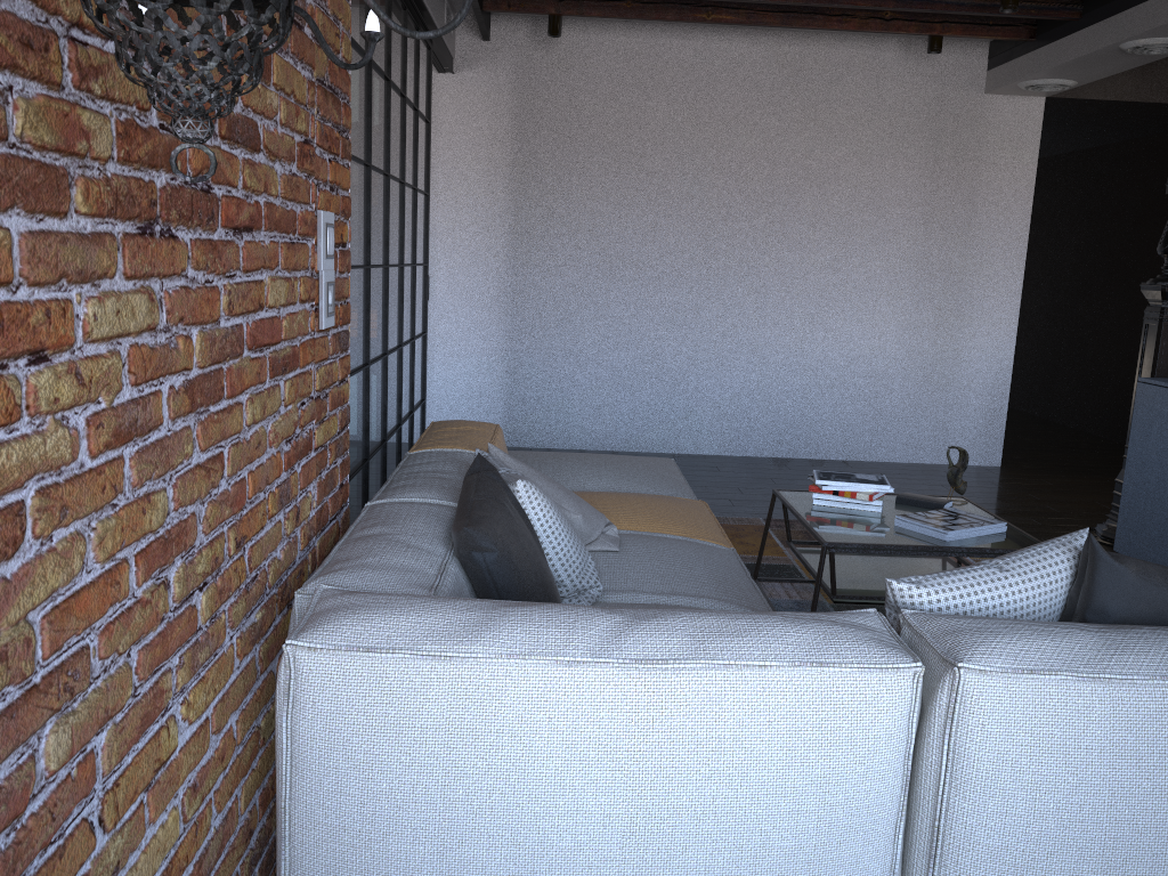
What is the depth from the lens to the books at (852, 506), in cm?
377.4
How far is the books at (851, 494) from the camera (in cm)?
374.4
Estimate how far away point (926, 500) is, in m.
3.784
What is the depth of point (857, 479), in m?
3.750
